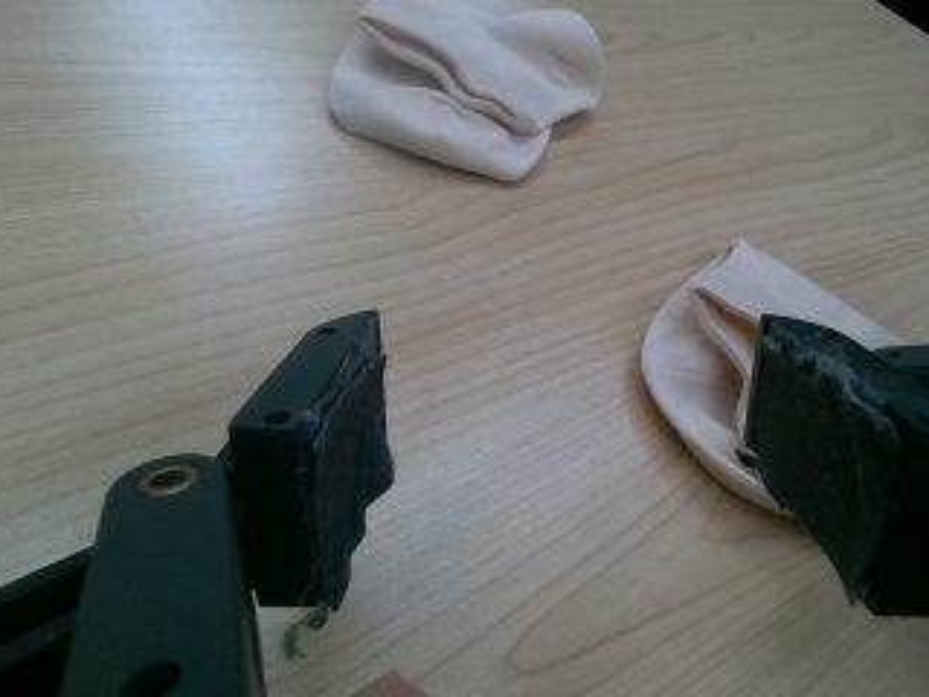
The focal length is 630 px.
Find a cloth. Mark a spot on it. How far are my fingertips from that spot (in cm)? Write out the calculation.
Where the fingertips would meet: pixel (561, 360), depth: about 11.2 cm
Cloth: pixel (460, 76), depth: about 22.5 cm
Forward = object depth - fingertip depth = 22.5 - 11.2 = 11.3 cm
Right of the fingertips: about -2.6 cm
Down from the fingertips: about -9.9 cm
Distance = sqrt(forward^2 + right^2 + down^2) = sqrt(11.3^2 + (-2.6)^2 + (-9.9)^2) = 15.2 cm
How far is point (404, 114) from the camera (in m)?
0.208
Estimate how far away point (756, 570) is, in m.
0.148
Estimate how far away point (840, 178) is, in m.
0.291
